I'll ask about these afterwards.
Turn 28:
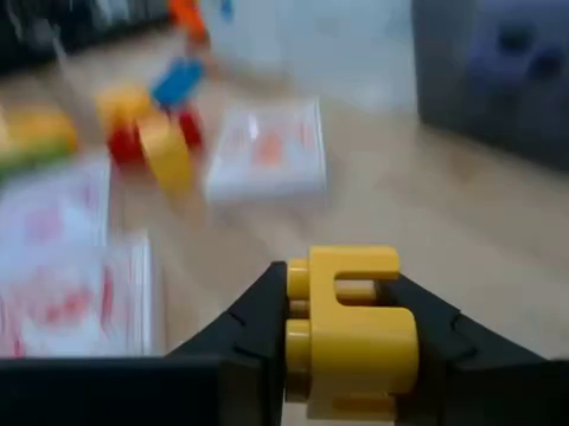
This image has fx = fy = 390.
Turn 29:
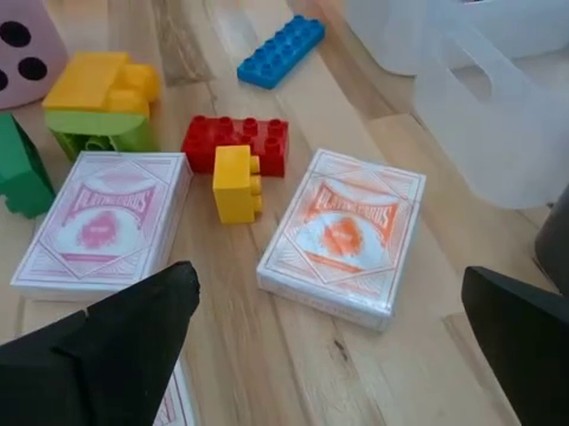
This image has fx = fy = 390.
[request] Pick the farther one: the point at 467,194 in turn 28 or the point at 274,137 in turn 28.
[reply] point at 274,137 in turn 28
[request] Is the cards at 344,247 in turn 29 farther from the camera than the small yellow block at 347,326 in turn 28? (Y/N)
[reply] Y.
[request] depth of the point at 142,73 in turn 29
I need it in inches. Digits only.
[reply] 10.7
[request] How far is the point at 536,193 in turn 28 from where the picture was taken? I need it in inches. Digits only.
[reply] 7.6
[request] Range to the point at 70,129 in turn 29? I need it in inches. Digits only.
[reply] 9.2
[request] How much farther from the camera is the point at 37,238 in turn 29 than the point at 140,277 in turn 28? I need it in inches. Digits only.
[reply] 1.5
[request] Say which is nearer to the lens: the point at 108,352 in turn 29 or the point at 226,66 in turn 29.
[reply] point at 108,352 in turn 29
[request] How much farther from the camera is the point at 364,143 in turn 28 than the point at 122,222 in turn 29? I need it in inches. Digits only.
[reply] 2.0
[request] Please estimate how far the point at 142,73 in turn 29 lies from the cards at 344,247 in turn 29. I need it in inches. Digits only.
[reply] 7.5
